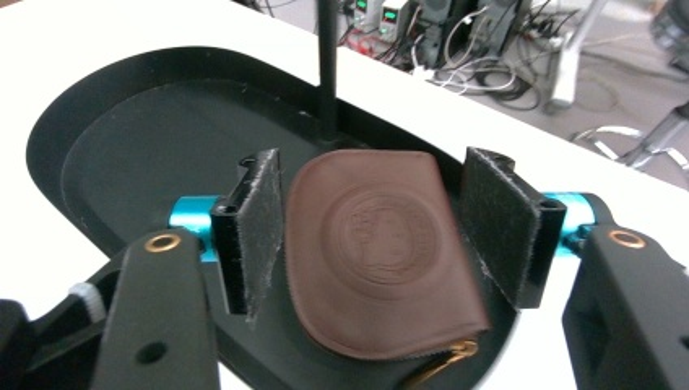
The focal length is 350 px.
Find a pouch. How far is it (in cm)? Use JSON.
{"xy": [382, 251], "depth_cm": 16.2}
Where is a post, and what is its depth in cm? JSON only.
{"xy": [325, 67], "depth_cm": 19.8}
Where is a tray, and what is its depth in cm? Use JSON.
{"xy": [122, 155], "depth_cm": 23.2}
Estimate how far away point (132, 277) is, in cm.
6.1
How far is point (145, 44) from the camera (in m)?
0.313
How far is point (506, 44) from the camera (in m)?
1.389
